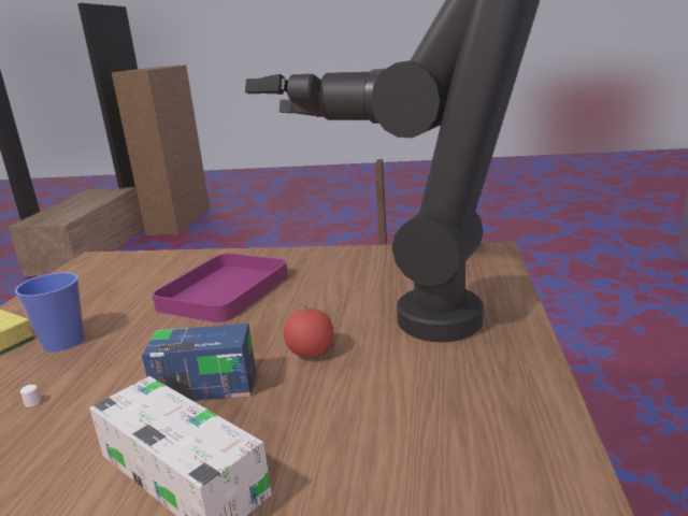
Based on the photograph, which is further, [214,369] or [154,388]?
[214,369]

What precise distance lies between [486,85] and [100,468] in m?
0.633

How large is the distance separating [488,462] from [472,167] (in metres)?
0.367

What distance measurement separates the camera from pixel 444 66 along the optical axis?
2.410ft

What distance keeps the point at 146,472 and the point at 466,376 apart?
15.87 inches

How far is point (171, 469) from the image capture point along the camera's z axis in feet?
1.727

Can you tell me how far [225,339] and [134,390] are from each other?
129 millimetres

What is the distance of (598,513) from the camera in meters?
0.523

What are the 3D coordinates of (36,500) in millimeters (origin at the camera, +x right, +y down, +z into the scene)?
(-322, 253, 591)

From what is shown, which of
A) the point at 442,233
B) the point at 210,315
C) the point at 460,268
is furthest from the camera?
the point at 210,315

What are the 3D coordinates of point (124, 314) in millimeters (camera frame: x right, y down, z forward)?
(-389, 100, 1001)

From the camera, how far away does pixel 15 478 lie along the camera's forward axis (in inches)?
24.58

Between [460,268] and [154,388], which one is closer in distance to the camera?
[154,388]

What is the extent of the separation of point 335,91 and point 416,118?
13.3 centimetres

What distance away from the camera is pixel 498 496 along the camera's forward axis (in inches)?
21.69

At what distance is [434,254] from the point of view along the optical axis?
0.789m

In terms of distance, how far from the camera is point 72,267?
1249 mm

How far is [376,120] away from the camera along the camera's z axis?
827mm

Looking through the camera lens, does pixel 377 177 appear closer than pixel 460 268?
No

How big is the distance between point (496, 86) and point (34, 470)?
0.699 m

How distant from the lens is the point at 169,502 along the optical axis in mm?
558

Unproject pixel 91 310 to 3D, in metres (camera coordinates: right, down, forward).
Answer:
(-0.458, 0.095, 1.028)

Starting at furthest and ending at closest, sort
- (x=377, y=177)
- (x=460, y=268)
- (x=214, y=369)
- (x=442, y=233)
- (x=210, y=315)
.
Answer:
(x=377, y=177) > (x=210, y=315) > (x=460, y=268) > (x=442, y=233) > (x=214, y=369)
